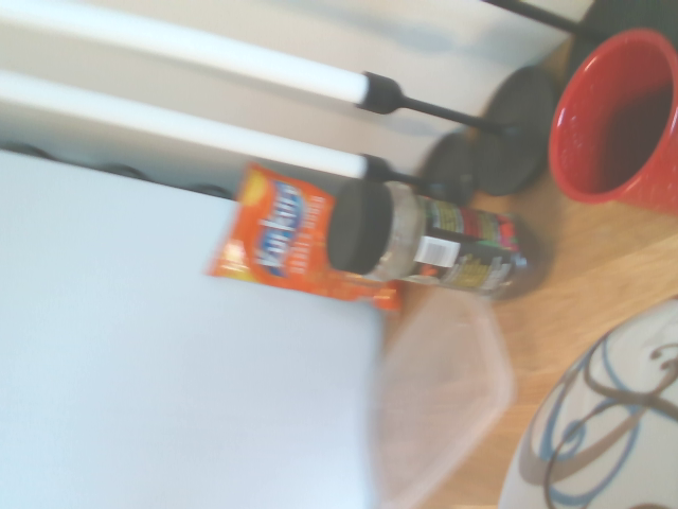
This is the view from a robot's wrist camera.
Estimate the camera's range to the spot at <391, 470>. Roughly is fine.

57 cm

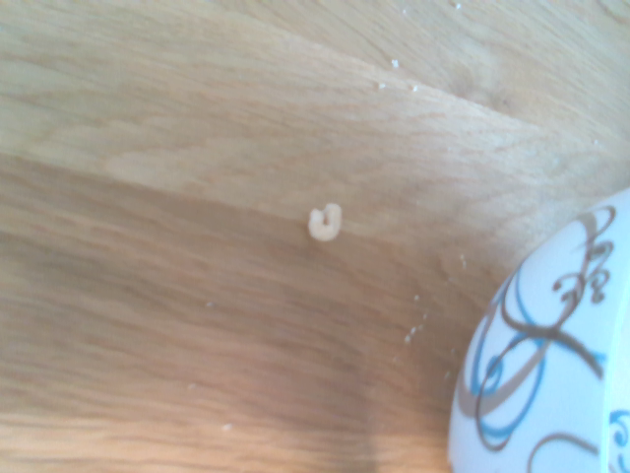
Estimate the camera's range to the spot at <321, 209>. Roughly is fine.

15 cm

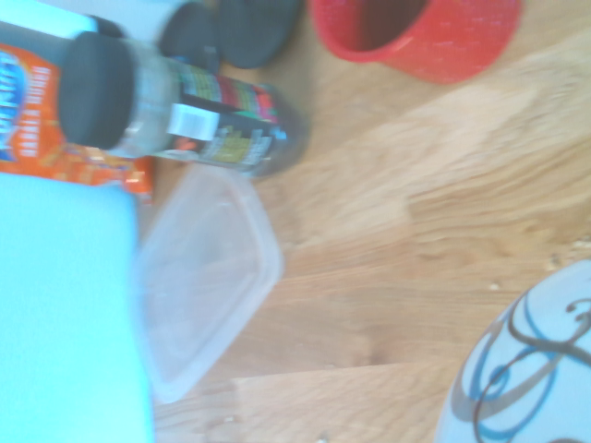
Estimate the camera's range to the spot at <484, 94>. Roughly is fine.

31 cm

